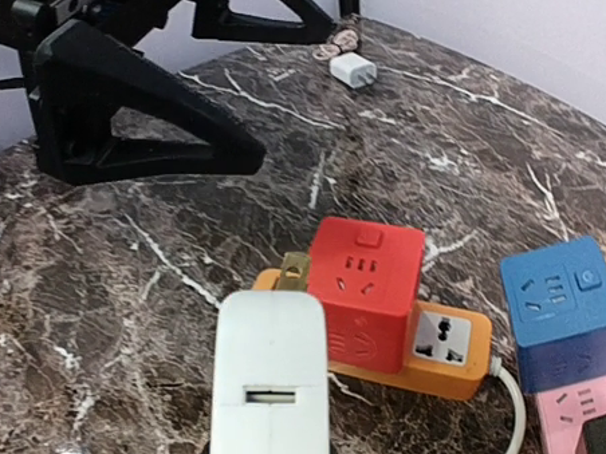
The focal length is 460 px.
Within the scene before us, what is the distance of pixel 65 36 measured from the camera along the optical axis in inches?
4.63

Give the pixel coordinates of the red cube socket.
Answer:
(364, 284)

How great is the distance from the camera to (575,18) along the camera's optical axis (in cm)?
47.6

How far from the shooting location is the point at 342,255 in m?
0.239

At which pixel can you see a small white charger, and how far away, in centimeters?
(354,70), 54.4 centimeters

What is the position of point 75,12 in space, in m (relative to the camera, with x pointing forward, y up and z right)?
(0.145, 0.081, -0.084)

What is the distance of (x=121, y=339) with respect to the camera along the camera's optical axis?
31.1cm

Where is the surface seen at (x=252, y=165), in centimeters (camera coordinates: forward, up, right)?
(15.3, 2.1, -1.7)

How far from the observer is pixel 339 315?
0.224 metres

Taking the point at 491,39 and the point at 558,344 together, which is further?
the point at 491,39

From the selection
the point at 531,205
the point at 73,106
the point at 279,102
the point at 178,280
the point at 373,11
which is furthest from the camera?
the point at 373,11

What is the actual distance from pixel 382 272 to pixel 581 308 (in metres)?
0.105

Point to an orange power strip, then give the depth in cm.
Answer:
(443, 352), 25.9 cm

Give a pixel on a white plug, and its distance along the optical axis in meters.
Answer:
(270, 427), 0.059 meters

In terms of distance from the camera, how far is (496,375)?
268mm

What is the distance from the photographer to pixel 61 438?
25.3cm

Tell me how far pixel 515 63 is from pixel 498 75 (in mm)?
49

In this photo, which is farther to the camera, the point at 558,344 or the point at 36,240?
the point at 36,240

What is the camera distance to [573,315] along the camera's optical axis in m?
0.198

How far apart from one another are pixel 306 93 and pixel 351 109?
7.1 centimetres

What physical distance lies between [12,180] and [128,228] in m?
0.210
